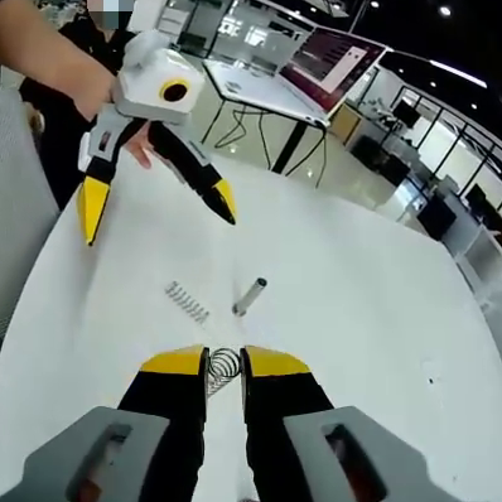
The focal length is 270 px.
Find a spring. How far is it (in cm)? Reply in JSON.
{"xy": [174, 290], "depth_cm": 29.0}
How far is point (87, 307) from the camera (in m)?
0.234
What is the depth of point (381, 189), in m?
3.600
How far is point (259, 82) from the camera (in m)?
0.629
